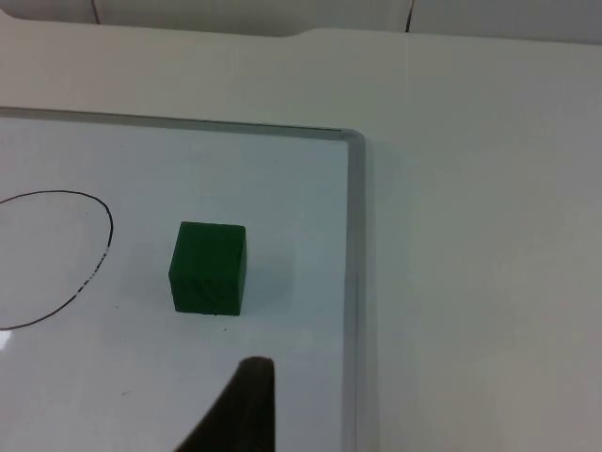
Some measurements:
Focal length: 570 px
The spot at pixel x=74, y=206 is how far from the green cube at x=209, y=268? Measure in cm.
17.8
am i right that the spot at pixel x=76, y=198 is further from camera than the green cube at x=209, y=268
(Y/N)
Y
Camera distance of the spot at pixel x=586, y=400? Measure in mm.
400
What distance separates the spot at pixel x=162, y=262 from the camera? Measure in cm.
46.7
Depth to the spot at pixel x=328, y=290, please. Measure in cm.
45.2
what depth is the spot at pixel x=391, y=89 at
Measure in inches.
25.0
